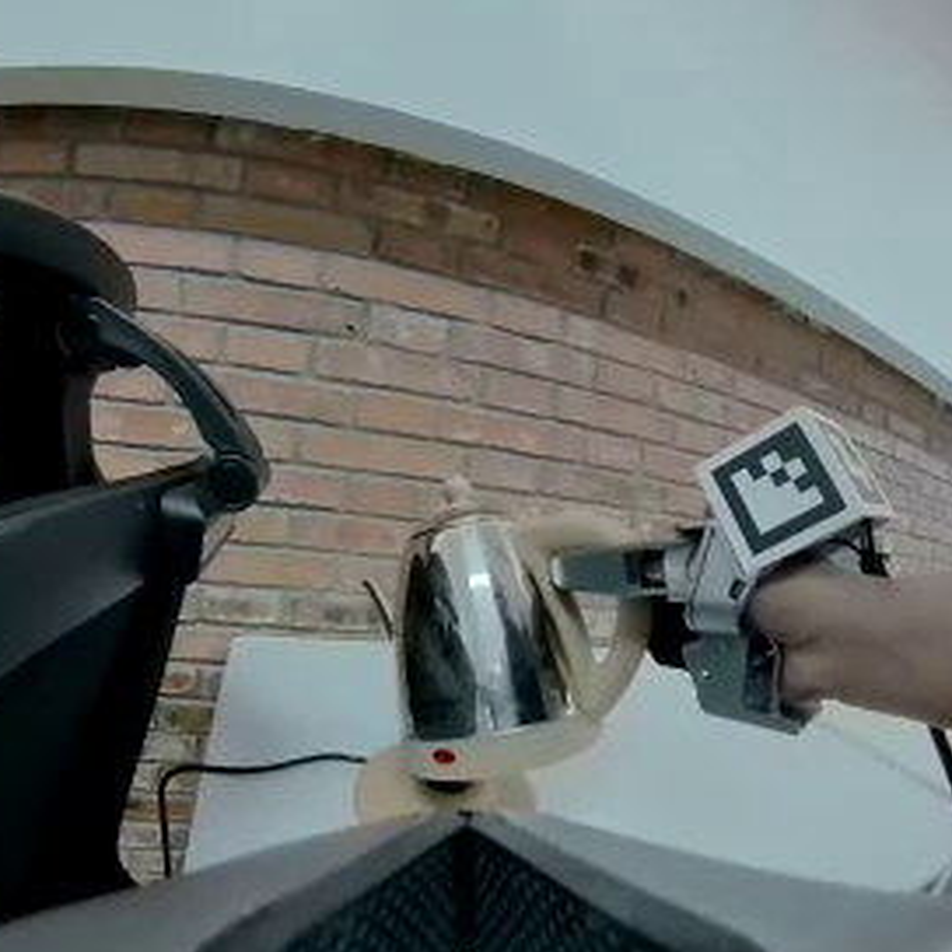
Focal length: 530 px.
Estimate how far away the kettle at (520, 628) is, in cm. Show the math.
Actual size: about 18.8 cm
Edges: (495, 780), (539, 518)
Size in the image = sqrt((539 - 495)^2 + (780 - 518)^2) = 266 px
Depth = focal length * actual size / size in the image = 530 * 18.8 / 266 = 37.5 cm
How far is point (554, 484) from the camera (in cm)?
83.1
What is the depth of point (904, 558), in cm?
123.6
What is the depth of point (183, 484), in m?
0.209
